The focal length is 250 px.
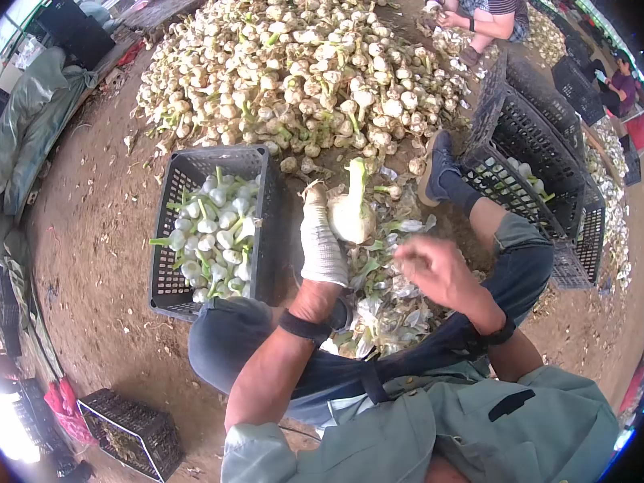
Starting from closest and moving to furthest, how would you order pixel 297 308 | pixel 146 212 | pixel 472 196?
pixel 297 308 < pixel 472 196 < pixel 146 212

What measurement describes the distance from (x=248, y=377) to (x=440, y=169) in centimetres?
72.9

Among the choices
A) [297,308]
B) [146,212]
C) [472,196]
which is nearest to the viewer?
[297,308]

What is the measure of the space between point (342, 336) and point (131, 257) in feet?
2.772

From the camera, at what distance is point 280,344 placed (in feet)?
0.936

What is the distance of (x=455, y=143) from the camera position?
0.783 meters

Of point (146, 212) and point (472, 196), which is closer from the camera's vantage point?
point (472, 196)

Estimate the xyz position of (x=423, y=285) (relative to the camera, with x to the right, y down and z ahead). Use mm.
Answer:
(132, 57, 298)

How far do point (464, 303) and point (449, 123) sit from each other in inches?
32.33

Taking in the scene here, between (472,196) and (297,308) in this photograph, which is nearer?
(297,308)

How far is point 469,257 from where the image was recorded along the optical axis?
2.497ft

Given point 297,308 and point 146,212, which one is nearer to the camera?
point 297,308

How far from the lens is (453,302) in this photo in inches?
10.96

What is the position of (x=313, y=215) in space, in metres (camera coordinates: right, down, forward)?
(-0.010, -0.030, 0.286)

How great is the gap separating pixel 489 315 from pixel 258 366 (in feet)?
1.019

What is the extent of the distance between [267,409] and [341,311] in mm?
388

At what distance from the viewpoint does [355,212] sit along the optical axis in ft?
0.949

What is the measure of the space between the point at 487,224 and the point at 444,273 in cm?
36.6

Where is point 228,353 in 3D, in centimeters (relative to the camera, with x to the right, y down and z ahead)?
(-12.2, 15.0, 28.7)

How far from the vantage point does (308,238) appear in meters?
0.292

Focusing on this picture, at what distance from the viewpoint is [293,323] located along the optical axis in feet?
0.968

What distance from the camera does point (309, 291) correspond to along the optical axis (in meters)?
0.294

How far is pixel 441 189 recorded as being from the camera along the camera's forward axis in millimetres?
665
